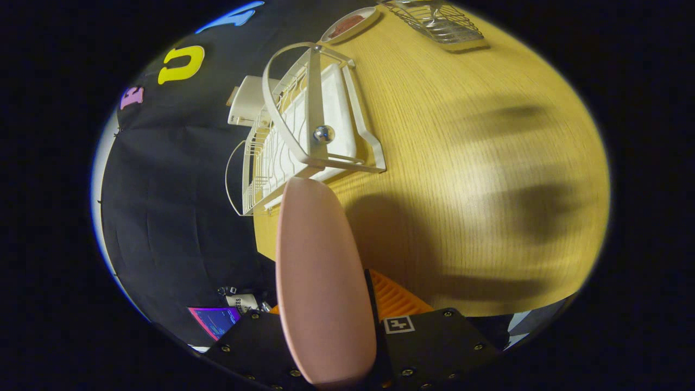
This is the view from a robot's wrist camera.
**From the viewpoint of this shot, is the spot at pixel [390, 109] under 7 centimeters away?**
no

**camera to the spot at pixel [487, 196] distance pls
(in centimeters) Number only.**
10.5

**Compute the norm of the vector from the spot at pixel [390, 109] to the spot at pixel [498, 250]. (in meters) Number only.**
0.185

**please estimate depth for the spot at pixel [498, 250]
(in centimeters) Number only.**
9.6

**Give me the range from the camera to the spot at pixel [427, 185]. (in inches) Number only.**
5.7

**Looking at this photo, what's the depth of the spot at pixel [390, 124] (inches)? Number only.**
6.6

